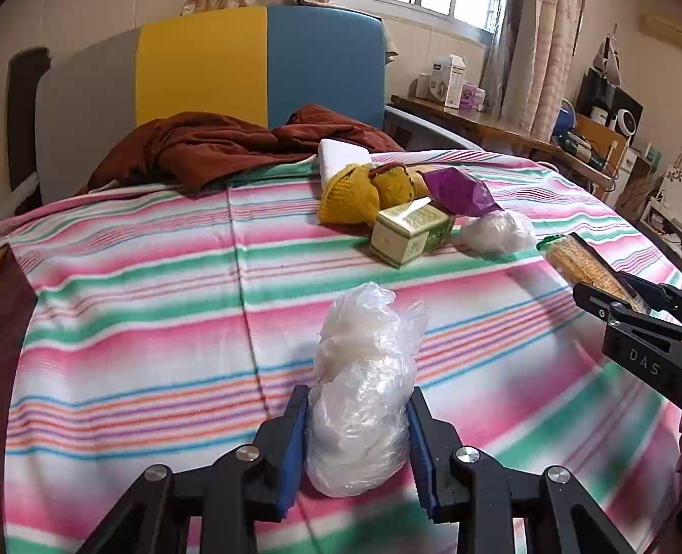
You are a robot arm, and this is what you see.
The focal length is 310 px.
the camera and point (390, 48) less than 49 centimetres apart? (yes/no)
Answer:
No.
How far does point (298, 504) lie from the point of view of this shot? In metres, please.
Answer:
0.088 metres.
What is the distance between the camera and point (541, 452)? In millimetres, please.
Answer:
106 millimetres.
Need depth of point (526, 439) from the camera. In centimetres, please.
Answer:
11.3 centimetres.
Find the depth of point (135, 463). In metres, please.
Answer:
0.090 metres.
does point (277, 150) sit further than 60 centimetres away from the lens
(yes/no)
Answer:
No.
